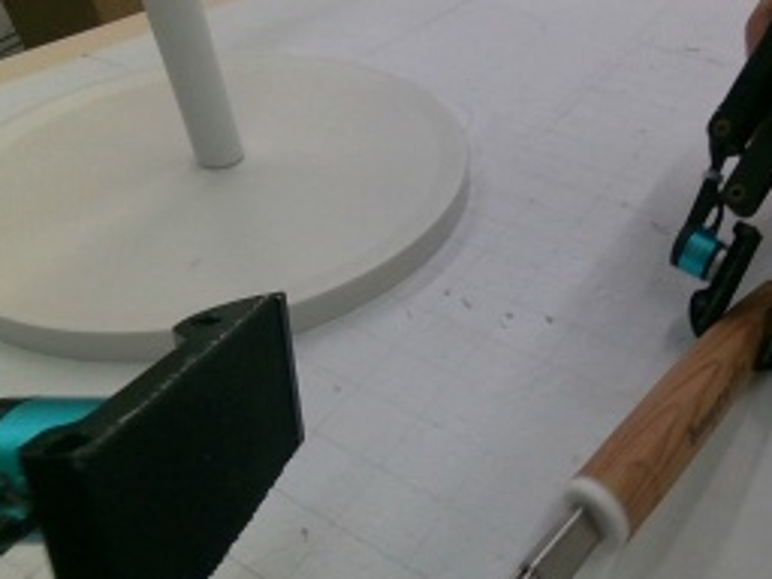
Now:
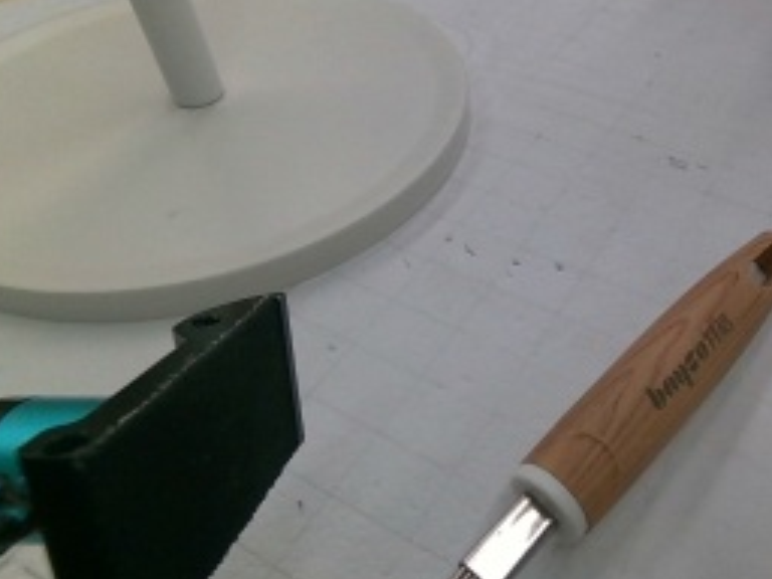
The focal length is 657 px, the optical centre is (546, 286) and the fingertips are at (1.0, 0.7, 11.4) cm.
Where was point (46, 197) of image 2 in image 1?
[76, 246]
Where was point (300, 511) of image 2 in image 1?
[304, 538]
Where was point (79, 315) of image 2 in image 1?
[102, 354]
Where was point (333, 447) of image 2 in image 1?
[336, 480]
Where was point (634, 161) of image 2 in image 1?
[620, 225]
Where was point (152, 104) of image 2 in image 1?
[176, 164]
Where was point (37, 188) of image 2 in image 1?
[68, 238]
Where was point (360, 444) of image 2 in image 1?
[362, 478]
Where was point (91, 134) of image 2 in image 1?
[120, 190]
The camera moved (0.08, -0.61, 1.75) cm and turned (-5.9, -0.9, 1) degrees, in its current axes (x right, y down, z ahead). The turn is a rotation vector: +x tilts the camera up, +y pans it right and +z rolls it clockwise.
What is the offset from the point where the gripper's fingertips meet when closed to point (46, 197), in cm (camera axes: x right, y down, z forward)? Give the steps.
In image 1: (76, 246)
Lens distortion: small
Without the rotation = (76, 246) rotated by (5.9, 0.9, -1) degrees = (85, 186)
Disparity in x = 85 - 46 = 39 px
Pixels from centre = 85 - 546 = -461 px
Depth = (focal length * move right - pixels from centre * move ahead) / disparity = (657 * 0.08 - (-461) * 1.75) / 39 = (52.56 - (-806.75)) / 39 = 859.31 / 39 = 22.0 cm
Right of the camera: about -16.9 cm
Down from the camera: about -3.0 cm
From the fingertips = (right, down, depth) - fingertips = (-16.9, -3.0, 22.0) - (1.0, 0.7, 11.4) = (-17.9, -3.7, 10.6) cm
Between the fingers? no
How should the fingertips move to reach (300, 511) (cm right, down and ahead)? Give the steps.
In image 1: (304, 538)
Lens distortion: small
Without the rotation = (304, 538) rotated by (5.9, 0.9, -1) degrees = (327, 466)
Disparity in y = 466 - 511 = -45 px
Pixels from centre = 466 - 286 = 180 px
Depth = (focal length * move down - pixels from centre * move ahead) / disparity = (657 * (-0.61) - 180 * 1.75) / (-45) = (-400.77 - 315) / (-45) = -715.77 / (-45) = 15.9 cm
Right of the camera = (x - centre x) * depth / focal length = (300 - 546) * 15.9 / 657 = -6.0 cm
Down from the camera = (y - centre y) * depth / focal length = (511 - 286) * 15.9 / 657 = 5.4 cm
From the fingertips = (right, down, depth) - fingertips = (-6.0, 5.4, 15.9) - (1.0, 0.7, 11.4) = (-7.0, 4.7, 4.5) cm
Between the fingers? no
